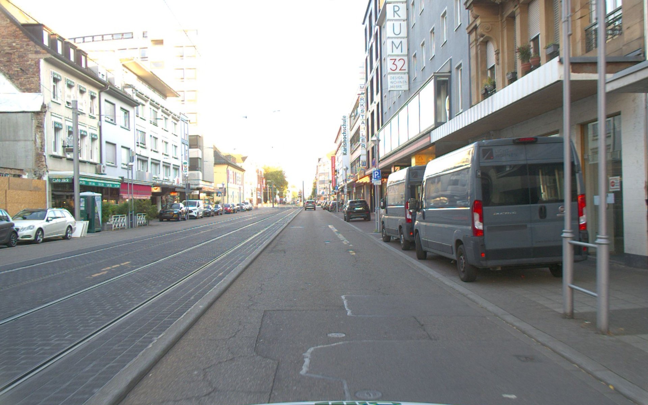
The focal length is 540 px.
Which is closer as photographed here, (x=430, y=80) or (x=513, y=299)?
(x=513, y=299)

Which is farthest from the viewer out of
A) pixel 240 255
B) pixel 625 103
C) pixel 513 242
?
pixel 240 255

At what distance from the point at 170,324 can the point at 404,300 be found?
3626 mm

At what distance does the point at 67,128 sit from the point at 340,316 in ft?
114

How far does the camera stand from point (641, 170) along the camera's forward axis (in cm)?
1092

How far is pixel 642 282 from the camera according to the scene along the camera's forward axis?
8.92 metres

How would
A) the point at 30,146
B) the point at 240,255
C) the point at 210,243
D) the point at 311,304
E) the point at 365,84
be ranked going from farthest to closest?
1. the point at 365,84
2. the point at 30,146
3. the point at 210,243
4. the point at 240,255
5. the point at 311,304

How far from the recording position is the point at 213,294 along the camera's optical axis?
27.6 ft

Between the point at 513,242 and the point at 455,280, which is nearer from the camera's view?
the point at 513,242

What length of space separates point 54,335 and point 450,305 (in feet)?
17.2

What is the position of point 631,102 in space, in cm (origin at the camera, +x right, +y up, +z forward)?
(621, 189, 1120)

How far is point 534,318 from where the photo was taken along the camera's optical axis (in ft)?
22.9

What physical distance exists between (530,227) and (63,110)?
34691mm

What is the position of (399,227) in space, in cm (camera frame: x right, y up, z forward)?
(222, -85, 1723)

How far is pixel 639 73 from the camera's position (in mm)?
8708

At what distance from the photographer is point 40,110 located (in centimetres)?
3351

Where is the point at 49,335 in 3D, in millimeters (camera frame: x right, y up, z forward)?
(-3084, -1433, 6010)

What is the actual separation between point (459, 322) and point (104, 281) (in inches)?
270

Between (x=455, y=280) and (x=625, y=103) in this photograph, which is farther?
(x=625, y=103)

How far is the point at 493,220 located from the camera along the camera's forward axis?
9350 millimetres

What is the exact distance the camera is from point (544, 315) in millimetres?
7103

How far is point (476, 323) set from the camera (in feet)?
23.0

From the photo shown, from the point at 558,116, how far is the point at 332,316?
33.3 feet
